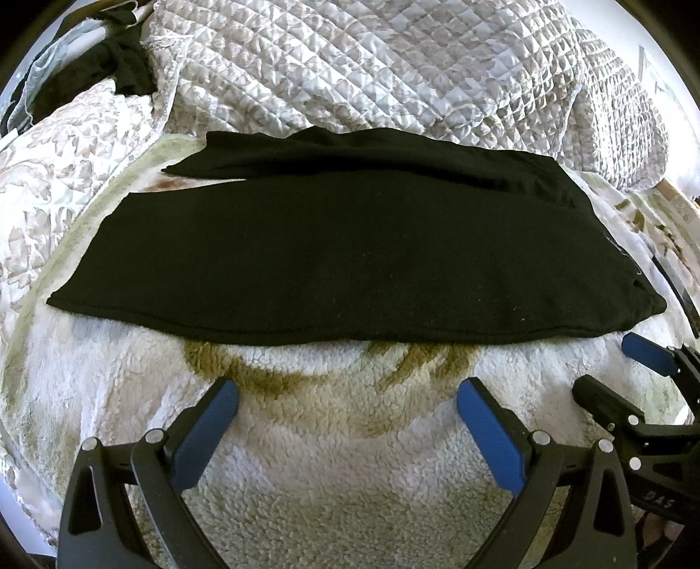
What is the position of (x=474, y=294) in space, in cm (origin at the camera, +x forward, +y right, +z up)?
(14.0, 7.2, 0.4)

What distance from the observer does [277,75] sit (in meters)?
0.31

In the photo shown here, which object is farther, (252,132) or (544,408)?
(252,132)

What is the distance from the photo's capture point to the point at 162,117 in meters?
0.29

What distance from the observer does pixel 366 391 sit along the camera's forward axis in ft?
0.37

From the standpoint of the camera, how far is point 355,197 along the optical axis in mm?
201

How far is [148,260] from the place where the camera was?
0.491ft

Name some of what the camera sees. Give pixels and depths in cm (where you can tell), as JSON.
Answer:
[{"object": "fleecy white blanket", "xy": [341, 437], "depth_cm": 9.7}, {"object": "quilted grey-white bedspread", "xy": [372, 65]}]

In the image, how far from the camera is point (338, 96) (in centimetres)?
33.8

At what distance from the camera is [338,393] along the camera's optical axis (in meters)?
0.11

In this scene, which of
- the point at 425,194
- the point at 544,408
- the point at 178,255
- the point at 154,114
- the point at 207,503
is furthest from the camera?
the point at 154,114

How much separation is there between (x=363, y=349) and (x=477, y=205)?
0.565ft

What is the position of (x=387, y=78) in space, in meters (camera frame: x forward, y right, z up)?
(0.327, 0.068, 0.365)

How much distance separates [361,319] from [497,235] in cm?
13.3

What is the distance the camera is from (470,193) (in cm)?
22.3

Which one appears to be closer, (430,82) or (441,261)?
(441,261)

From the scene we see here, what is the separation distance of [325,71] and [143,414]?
1.567 feet

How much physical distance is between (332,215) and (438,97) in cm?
36.4
